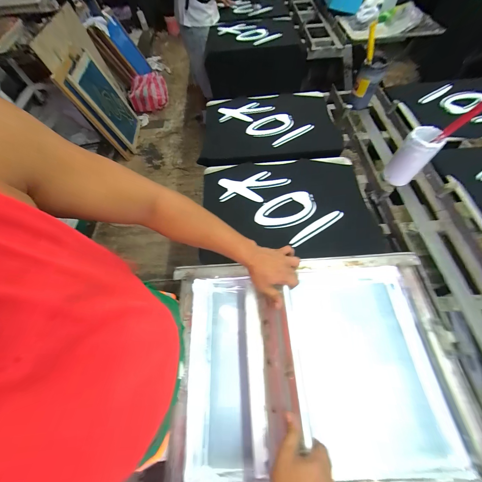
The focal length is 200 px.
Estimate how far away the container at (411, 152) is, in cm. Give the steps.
Opposite edges: (438, 128), (386, 182)
Actual span: about 24.9 cm
Apparent span = sqrt((438 - 386)^2 + (182 - 128)^2) = 75 px
Distance = focal length * actual span / apparent span = 200 * 24.9 / 75 = 66.4 cm
